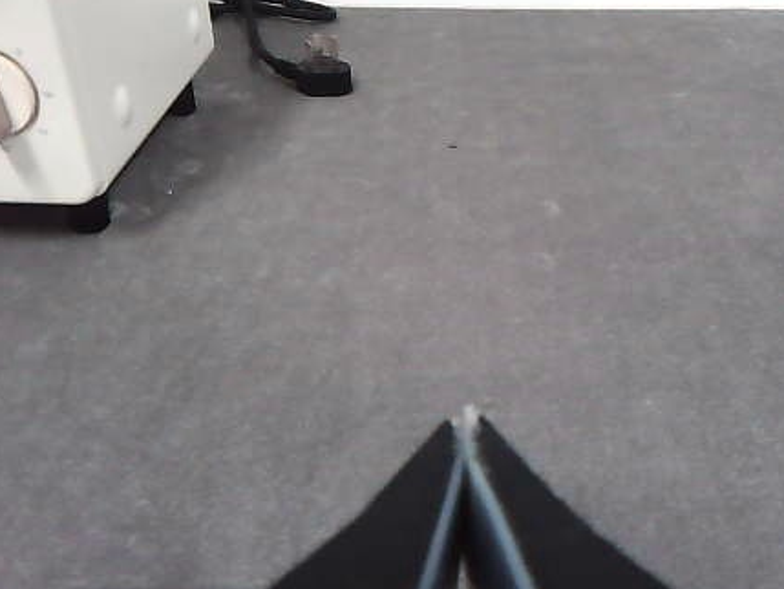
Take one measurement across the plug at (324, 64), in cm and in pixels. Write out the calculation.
Actual size: about 3.5 cm
Endpoints: (298, 64), (349, 64)
Apparent size = 349 - 298 = 51 px
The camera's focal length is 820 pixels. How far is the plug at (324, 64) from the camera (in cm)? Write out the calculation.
Distance from the camera = focal length * actual size / apparent size = 820 * 3.5 / 51 = 56.3 cm
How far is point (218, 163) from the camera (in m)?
0.464
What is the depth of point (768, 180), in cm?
47.8
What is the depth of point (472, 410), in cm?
30.3
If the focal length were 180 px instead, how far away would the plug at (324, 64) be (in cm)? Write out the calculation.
Distance from the camera = focal length * actual size / apparent size = 180 * 3.5 / 51 = 12.4 cm
